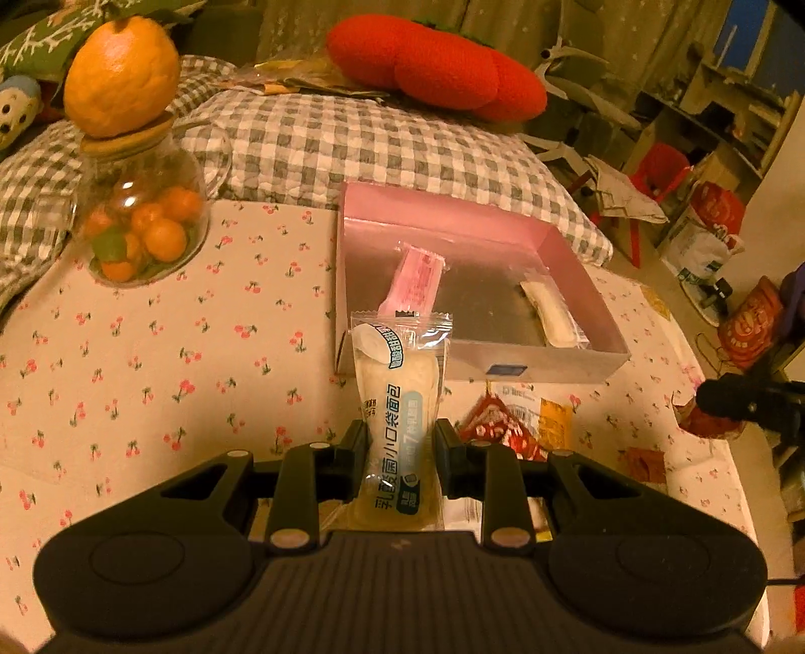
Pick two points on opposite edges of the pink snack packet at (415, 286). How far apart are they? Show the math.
Real size ≈ 3.7 cm
Endpoints: (392, 279), (436, 293)
Apparent size = √((436 - 392)² + (293 - 279)²) = 46 px
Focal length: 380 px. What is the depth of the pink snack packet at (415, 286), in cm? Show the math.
Depth = focal length · real size / apparent size = 380 · 3.7 / 46 = 30.6 cm
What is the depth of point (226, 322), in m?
0.266
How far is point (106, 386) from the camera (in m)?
0.204
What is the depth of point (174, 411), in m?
0.212
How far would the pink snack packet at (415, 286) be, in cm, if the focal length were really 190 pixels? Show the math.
Depth = focal length · real size / apparent size = 190 · 3.7 / 46 = 15.3 cm
